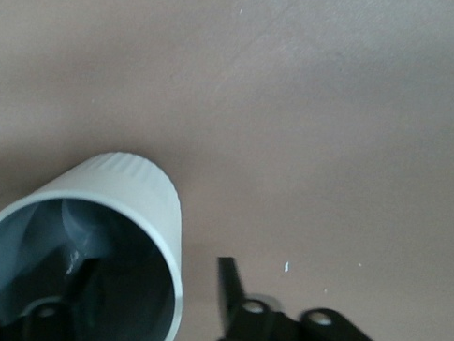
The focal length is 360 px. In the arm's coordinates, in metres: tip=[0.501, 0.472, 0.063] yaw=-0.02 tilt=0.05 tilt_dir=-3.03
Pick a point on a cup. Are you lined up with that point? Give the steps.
Cup: at (125, 197)
Where the gripper would land: (170, 226)
Gap right in the picture ≈ -0.011 m
Gap up in the picture ≈ 0.041 m
Picture right, in the arm's axes = (cos(yaw), sin(yaw)) = (cos(-0.02), sin(-0.02)) = (1.000, -0.020)
Picture up, in the arm's axes = (-sin(yaw), cos(yaw)) = (0.020, 1.000)
Move = gap right · picture right + gap up · picture up = -0.011 · (1.000, -0.020) + 0.041 · (0.020, 1.000) = (-0.010, 0.041) m
New position = tip + move = (0.501, 0.472) + (-0.010, 0.041) = (0.491, 0.513) m
Distance to move = √((-0.010)² + 0.041²) = 0.042 m
Lined up (within 0.02 m)? 0.042 ≥ 0.02, so no
